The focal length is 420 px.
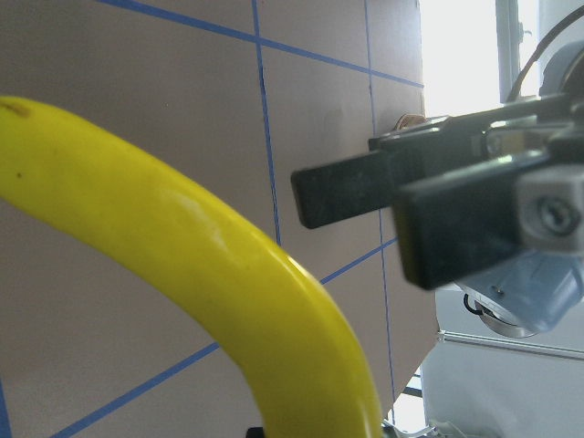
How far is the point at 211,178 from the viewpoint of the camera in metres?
0.53

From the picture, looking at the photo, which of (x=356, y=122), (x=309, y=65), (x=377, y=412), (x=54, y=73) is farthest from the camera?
(x=356, y=122)

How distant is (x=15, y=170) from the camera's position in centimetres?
12.3

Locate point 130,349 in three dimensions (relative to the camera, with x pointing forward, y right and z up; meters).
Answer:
(0.436, -0.167, -0.133)

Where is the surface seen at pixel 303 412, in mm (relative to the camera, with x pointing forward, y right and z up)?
(121, 3, -55)

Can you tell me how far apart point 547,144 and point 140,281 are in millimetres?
413

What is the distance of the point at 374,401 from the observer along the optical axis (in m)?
0.13

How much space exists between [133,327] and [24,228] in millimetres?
148

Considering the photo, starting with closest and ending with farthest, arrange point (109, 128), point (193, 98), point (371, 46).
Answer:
point (109, 128) < point (193, 98) < point (371, 46)

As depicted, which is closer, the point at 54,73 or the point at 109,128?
the point at 54,73

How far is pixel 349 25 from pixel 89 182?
2.735 feet

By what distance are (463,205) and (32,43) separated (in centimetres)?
38.9

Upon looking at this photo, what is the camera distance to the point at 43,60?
0.36 metres

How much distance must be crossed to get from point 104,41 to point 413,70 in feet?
3.11

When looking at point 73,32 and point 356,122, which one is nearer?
point 73,32

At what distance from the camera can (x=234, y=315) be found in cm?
12.0

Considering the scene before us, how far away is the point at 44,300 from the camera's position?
366 millimetres

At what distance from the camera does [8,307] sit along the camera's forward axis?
342 millimetres

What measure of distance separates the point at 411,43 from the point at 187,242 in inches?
47.14

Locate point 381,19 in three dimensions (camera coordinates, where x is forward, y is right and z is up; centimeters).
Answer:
(98.4, 20.9, 46.8)

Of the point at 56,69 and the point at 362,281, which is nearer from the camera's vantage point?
the point at 56,69

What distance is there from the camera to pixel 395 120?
3.476ft

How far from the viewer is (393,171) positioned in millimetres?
185
